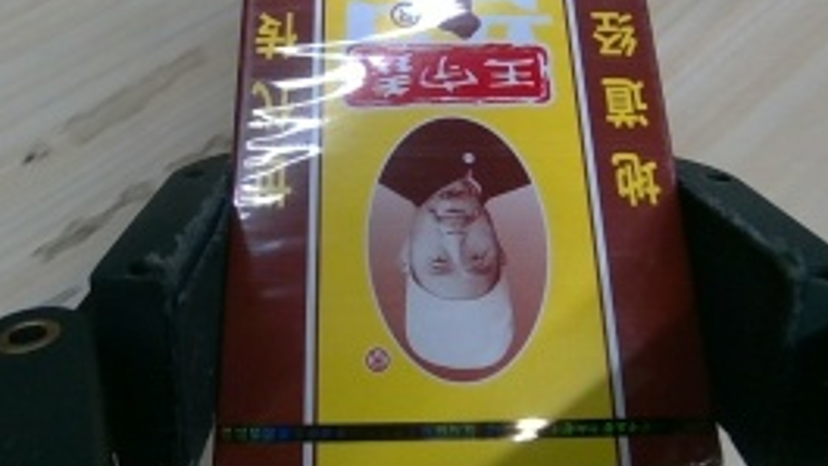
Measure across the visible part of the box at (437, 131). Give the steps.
Physical size ≈ 5.0 cm
Opposite edges: (239, 131), (663, 131)
Size in the image = 663 - 239 = 424 px
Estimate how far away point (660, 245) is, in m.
0.07
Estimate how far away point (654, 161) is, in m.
0.08
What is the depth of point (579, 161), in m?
0.08
